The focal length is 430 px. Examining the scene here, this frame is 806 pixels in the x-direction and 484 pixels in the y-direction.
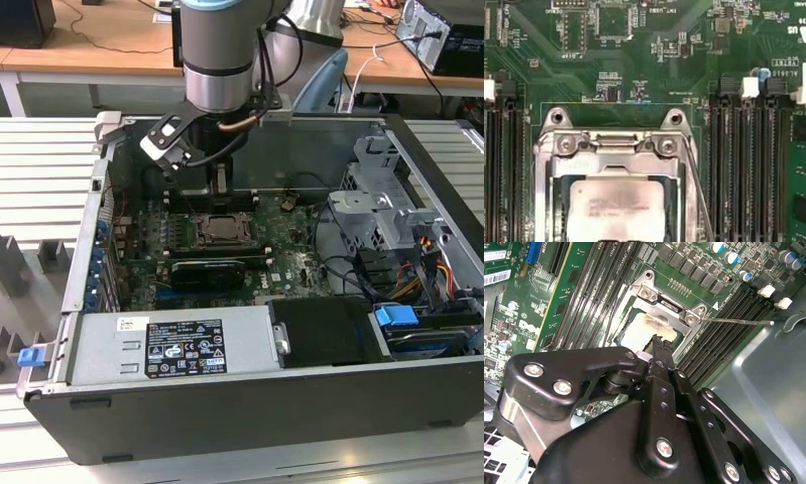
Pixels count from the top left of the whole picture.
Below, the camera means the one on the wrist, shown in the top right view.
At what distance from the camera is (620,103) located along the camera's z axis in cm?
20.1

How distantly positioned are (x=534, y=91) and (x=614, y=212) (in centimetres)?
6.7

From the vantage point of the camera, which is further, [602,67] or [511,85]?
[602,67]

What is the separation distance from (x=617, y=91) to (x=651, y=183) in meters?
0.045

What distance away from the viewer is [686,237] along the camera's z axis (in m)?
0.206

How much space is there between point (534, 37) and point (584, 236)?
0.095m

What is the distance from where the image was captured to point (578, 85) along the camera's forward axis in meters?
0.199

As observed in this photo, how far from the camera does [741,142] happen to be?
0.205 meters

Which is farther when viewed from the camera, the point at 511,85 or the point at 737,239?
the point at 737,239

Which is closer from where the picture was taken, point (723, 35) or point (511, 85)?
point (511, 85)

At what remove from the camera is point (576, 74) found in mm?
199

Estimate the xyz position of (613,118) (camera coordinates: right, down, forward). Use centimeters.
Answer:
(-1.5, -0.1, 20.1)

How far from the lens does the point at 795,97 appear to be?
0.194m

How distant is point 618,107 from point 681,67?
3.5 cm

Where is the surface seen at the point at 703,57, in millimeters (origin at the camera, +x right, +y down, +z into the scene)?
(27, -30, 205)

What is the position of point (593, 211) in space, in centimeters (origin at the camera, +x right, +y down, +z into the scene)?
(-2.4, 4.1, 19.4)

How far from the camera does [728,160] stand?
0.674 feet

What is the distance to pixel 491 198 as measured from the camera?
7.68 inches

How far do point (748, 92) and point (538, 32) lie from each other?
9.9 centimetres

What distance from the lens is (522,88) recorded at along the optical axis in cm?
19.7

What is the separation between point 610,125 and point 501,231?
0.072 m
